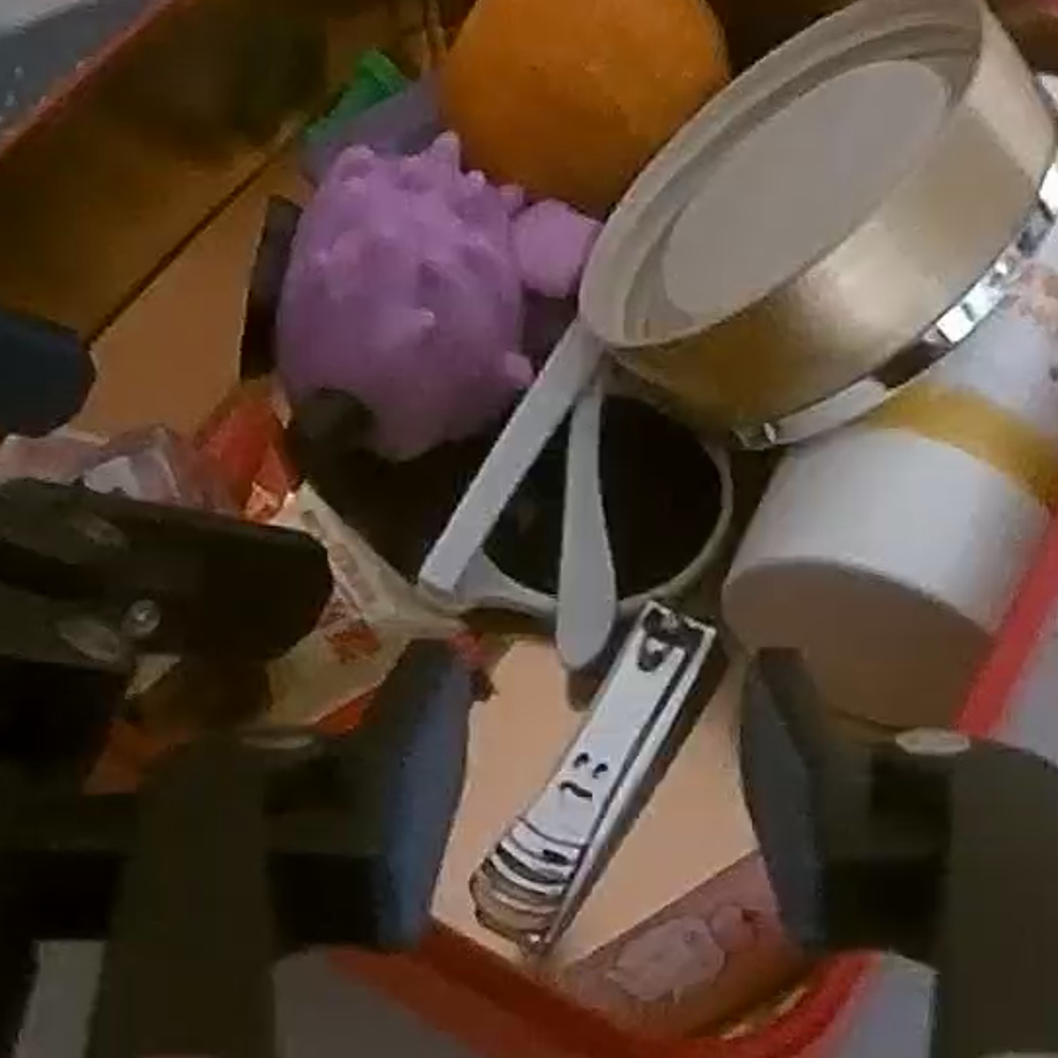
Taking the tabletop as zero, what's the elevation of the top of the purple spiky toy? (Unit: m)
0.053 m.
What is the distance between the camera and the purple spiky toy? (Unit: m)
0.221 m.
